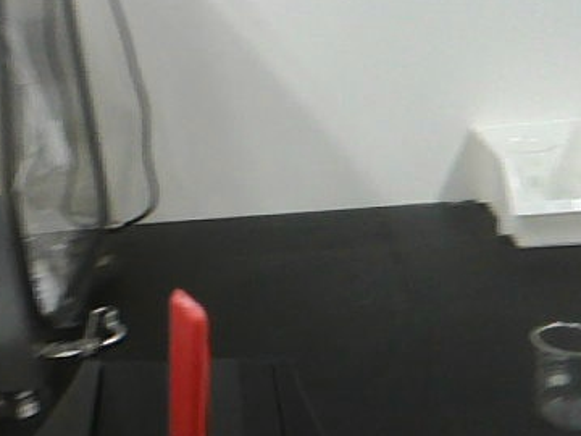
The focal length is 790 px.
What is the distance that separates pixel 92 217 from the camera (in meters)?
1.055

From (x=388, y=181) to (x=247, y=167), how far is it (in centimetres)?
21.3

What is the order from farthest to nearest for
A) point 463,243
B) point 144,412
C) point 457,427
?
1. point 463,243
2. point 457,427
3. point 144,412

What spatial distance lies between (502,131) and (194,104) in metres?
0.449

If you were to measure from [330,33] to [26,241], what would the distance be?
61.8 centimetres

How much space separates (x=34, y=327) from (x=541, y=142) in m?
0.793

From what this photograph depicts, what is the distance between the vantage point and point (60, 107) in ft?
3.171

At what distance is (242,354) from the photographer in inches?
32.72

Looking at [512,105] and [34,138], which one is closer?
[34,138]

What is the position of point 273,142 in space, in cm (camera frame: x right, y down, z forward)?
(-2.6, -11.4, 121.3)

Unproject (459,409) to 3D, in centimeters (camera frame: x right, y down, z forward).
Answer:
(14.4, 16.6, 71.9)

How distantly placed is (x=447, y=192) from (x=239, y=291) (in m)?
0.417

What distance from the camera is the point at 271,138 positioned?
1211 mm

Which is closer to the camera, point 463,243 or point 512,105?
point 463,243

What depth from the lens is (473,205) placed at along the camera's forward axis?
1.211 meters

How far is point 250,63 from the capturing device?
117.3 centimetres

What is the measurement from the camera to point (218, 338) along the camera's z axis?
869 mm

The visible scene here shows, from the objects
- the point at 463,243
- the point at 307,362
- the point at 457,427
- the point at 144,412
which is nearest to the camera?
the point at 144,412

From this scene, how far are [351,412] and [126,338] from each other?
28.8cm

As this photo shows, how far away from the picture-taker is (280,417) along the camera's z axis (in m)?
0.102

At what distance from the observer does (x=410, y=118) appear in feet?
3.954

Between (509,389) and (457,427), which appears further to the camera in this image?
(509,389)

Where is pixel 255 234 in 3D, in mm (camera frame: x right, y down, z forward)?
(-51, 25, 1167)
